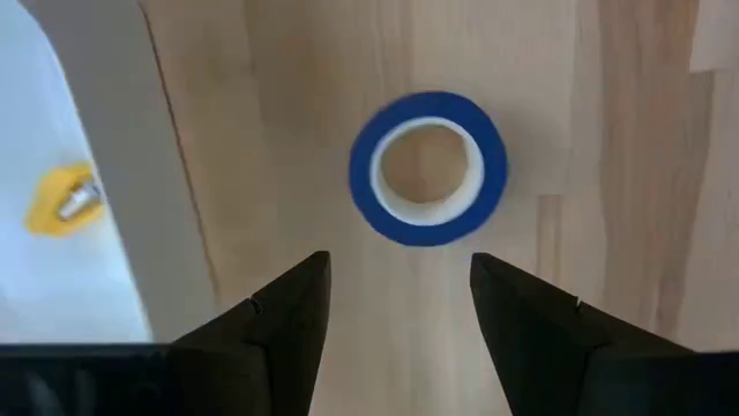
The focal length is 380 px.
I'm curious how wide the blue tape roll is.
A. 0.101 m
B. 0.278 m
C. 0.061 m
D. 0.167 m
Answer: C.
Range to the blue tape roll?
A. 0.435 m
B. 0.088 m
C. 0.255 m
D. 0.150 m
Answer: D.
